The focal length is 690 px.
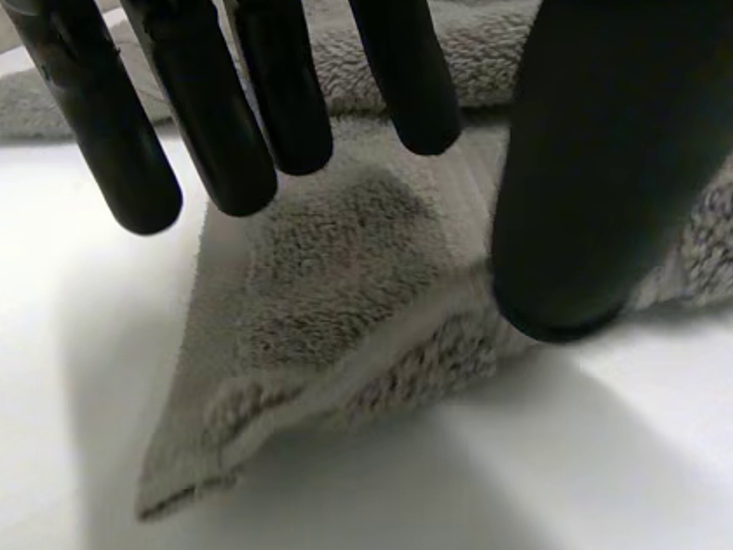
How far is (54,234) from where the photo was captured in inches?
12.27

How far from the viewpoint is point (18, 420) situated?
22.9cm

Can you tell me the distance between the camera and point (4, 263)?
0.990 ft

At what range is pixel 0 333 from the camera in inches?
10.43

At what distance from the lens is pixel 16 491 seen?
207 millimetres

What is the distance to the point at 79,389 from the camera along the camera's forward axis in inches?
9.22

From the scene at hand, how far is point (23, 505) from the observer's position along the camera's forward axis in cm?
20.2

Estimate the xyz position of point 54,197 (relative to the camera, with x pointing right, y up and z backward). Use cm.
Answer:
(-15.6, 3.9, -33.9)

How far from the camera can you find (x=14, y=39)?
560mm

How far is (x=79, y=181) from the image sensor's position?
347mm
